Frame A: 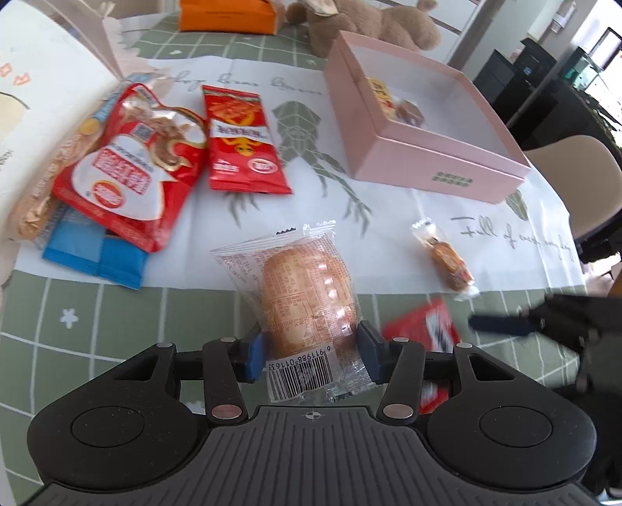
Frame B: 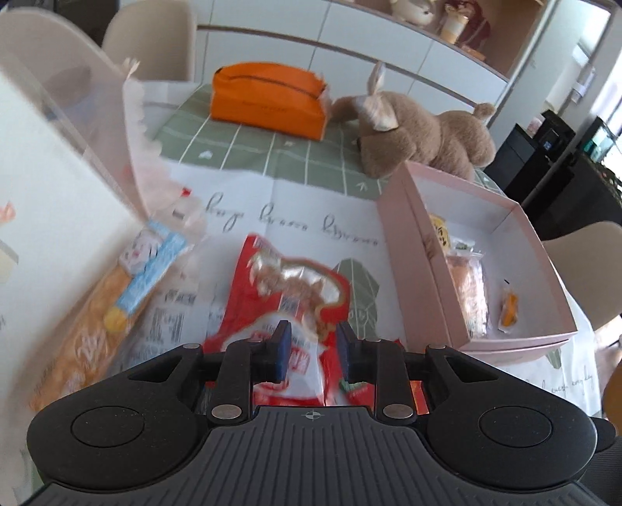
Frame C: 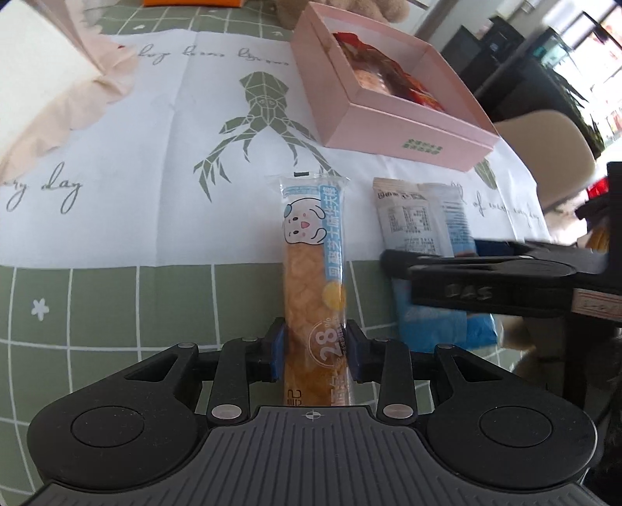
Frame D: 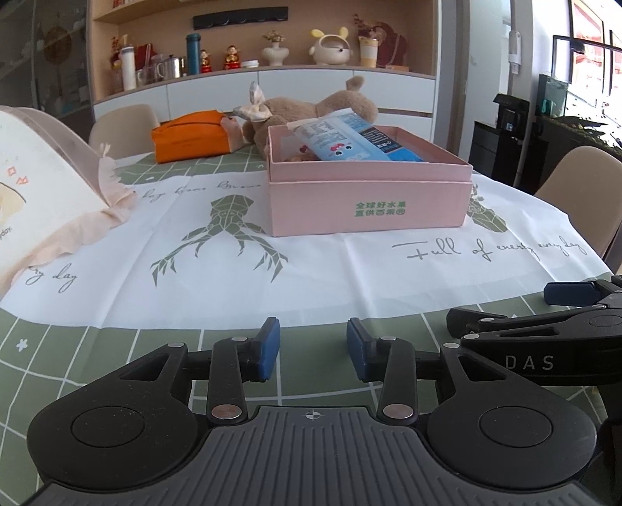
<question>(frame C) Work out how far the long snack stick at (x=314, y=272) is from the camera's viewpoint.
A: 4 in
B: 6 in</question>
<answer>B: 6 in</answer>
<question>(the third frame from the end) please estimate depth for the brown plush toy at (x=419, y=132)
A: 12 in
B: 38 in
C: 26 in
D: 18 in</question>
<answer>A: 12 in</answer>
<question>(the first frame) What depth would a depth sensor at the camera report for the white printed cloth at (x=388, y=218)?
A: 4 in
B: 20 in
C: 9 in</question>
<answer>C: 9 in</answer>
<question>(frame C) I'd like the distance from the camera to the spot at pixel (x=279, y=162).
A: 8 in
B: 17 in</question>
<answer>A: 8 in</answer>
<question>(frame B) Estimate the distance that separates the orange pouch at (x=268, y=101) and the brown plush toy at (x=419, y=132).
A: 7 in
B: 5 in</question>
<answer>A: 7 in</answer>
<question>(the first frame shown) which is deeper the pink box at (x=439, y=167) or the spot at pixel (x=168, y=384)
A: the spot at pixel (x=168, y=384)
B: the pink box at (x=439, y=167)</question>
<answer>B: the pink box at (x=439, y=167)</answer>
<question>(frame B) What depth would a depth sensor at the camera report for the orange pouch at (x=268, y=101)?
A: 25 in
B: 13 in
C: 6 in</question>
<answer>B: 13 in</answer>
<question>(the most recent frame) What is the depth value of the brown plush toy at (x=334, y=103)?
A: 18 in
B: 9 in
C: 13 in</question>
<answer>A: 18 in</answer>
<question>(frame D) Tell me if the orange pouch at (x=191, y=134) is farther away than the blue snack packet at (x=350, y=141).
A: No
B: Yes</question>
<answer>B: Yes</answer>
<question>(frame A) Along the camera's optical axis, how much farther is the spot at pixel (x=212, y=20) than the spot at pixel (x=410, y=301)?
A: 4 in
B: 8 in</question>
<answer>A: 4 in</answer>
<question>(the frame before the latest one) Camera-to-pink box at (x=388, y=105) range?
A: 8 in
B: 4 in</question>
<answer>A: 8 in</answer>
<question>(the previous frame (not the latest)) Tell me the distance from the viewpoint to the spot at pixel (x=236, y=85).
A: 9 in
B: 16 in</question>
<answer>A: 9 in</answer>
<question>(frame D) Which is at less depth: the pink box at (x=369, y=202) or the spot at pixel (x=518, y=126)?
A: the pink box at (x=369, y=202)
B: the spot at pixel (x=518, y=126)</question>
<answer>A: the pink box at (x=369, y=202)</answer>
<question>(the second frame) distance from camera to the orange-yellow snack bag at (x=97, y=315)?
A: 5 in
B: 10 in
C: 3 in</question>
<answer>A: 5 in</answer>
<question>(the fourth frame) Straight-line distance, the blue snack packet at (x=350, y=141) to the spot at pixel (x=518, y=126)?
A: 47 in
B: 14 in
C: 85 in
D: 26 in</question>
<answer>C: 85 in</answer>
